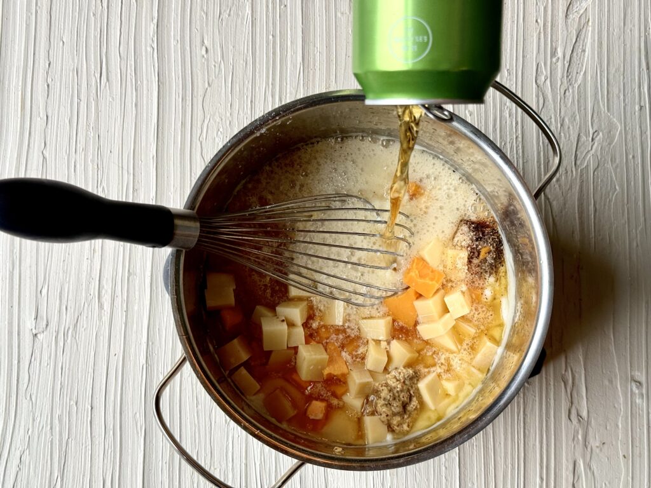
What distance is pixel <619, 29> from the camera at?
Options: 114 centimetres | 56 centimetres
56 centimetres
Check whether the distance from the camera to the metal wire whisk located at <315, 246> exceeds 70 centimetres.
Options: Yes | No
No
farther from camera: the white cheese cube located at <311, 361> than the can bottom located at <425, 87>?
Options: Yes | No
Yes
